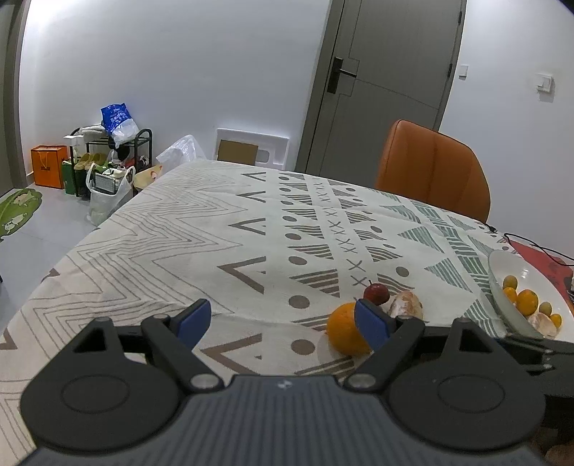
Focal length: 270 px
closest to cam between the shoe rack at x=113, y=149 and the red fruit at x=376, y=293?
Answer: Pretty sure it's the red fruit.
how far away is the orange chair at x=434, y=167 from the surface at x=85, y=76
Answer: I'd say 2.25m.
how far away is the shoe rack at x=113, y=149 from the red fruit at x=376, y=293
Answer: ~1.86m
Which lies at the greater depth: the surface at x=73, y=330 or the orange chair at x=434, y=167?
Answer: My answer is the orange chair at x=434, y=167.
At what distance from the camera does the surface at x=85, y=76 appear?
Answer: 1.30m or so.
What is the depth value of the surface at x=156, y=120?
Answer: Roughly 1.54m from the viewpoint.
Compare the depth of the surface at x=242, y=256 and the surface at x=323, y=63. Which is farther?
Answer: The surface at x=323, y=63 is farther.
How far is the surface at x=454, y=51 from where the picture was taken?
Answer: Close to 1.22m.
